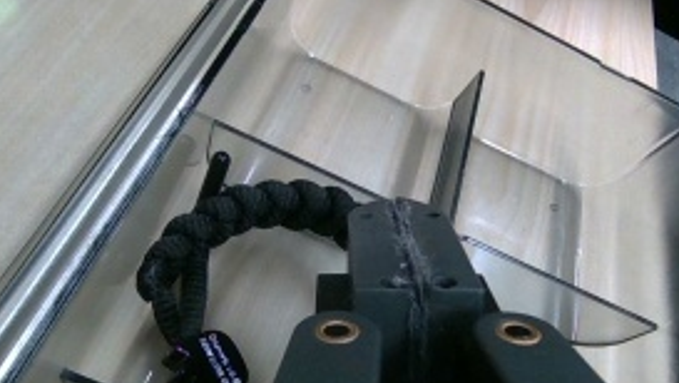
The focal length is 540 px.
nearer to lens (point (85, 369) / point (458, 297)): point (458, 297)
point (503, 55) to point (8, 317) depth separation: 8.1 centimetres
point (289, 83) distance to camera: 16.8 centimetres
